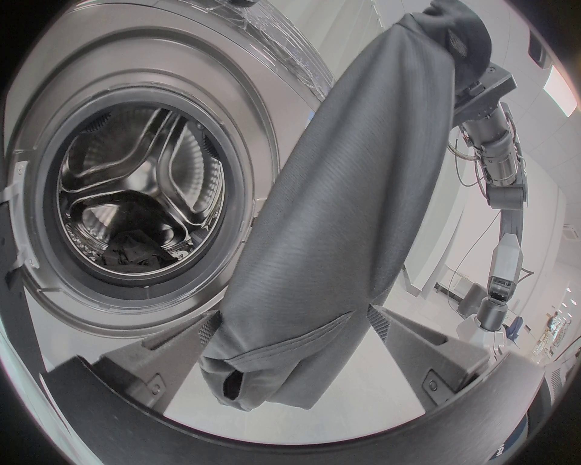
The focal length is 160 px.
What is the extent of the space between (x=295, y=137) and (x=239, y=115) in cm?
11.7

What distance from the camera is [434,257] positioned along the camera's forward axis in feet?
4.175

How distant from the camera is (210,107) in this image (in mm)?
155

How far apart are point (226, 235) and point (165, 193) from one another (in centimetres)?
29.0

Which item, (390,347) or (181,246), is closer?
(390,347)

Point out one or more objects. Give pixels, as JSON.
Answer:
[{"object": "drum", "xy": [139, 187]}]

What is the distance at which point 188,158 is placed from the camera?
1.319 ft

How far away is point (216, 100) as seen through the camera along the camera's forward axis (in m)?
0.154

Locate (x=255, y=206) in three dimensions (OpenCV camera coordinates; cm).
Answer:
(-6.6, -5.0, 28.9)

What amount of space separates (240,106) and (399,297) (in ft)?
5.775

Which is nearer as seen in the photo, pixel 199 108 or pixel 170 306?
pixel 199 108

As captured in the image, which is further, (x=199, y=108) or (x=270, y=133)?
(x=270, y=133)

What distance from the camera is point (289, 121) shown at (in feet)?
0.791

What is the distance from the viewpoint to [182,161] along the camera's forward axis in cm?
38.7

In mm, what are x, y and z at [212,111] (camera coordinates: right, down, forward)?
(-101, -157, 159)

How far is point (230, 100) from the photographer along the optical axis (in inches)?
6.48

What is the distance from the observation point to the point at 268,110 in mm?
205

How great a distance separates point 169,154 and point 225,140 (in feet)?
0.970
